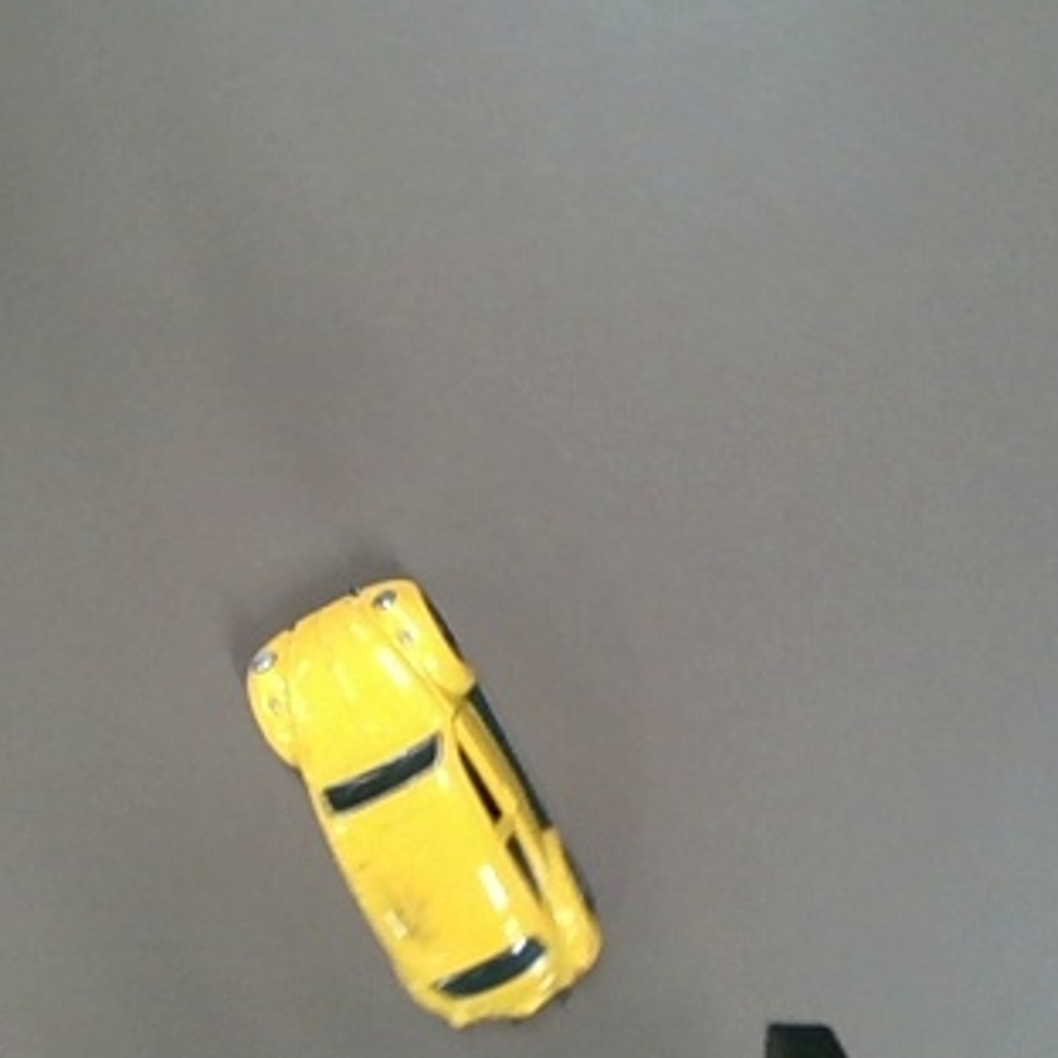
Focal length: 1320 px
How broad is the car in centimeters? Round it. 4
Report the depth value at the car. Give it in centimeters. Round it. 27
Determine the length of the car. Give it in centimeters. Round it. 10
